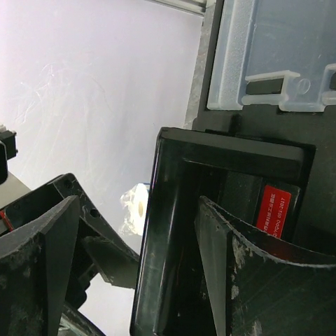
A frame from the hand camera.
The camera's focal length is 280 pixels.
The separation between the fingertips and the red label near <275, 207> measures 69 mm.
